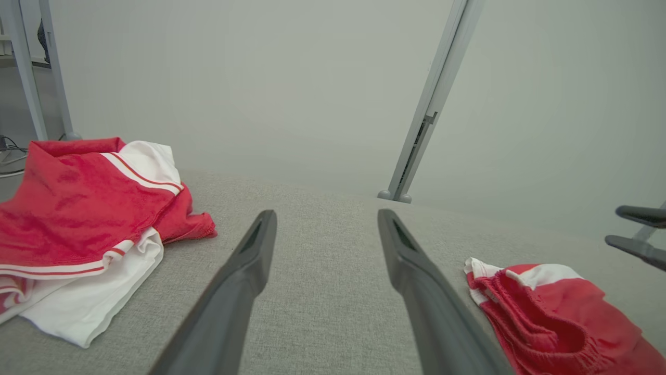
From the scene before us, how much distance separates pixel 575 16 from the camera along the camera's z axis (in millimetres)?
610

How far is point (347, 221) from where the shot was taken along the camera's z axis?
0.363 m

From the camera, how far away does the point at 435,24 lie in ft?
2.045

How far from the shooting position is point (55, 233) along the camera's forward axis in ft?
0.639

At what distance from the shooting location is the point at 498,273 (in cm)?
25.8

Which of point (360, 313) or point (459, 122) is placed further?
point (459, 122)

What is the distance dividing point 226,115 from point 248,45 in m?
0.192

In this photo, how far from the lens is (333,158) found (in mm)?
774

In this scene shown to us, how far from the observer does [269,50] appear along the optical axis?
63.6 centimetres

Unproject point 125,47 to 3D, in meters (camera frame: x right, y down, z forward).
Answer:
(-0.527, -0.384, 0.615)

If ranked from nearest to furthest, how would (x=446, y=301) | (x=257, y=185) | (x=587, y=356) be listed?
(x=446, y=301), (x=587, y=356), (x=257, y=185)

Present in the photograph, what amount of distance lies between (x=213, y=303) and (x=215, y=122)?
2.486 ft

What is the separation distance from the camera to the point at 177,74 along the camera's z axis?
2.140 ft

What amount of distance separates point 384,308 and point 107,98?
0.878 meters

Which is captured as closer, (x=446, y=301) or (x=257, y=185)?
(x=446, y=301)

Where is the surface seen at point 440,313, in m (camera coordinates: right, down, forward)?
(0.027, 0.028, 0.063)

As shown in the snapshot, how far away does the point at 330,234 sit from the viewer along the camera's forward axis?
12.77 inches

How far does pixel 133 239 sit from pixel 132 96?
66.2 centimetres

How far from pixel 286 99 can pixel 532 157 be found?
77.3cm

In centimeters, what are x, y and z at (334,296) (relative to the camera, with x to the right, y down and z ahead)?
(0.1, 9.1, 23.9)

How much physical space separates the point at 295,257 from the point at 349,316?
0.281ft

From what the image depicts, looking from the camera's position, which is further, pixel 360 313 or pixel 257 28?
pixel 257 28

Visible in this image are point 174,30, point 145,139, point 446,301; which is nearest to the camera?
point 446,301
